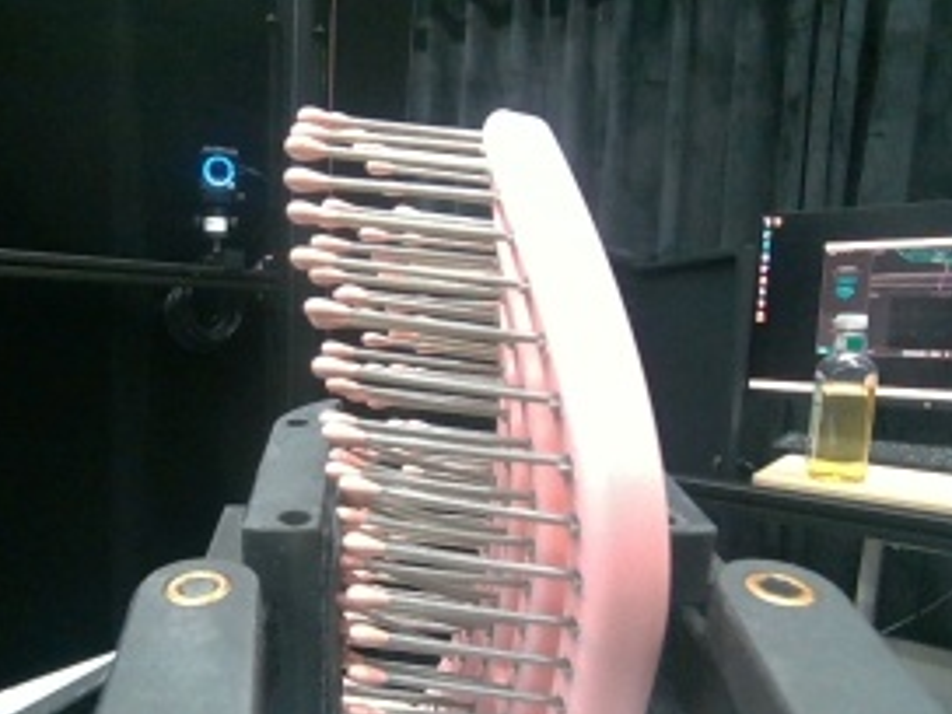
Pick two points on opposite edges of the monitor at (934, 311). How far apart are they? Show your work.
Actual size: about 33.8 cm
Edge pixels: (934, 204), (934, 404)
Apparent size = 404 - 204 = 200 px
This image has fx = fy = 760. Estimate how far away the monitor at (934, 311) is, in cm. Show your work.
Depth = focal length * actual size / apparent size = 760 * 33.8 / 200 = 128.4 cm
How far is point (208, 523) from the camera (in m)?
1.519
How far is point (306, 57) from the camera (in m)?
1.391
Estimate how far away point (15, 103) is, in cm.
114.6
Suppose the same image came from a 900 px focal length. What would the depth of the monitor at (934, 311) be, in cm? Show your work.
Depth = focal length * actual size / apparent size = 900 * 33.8 / 200 = 152.1 cm
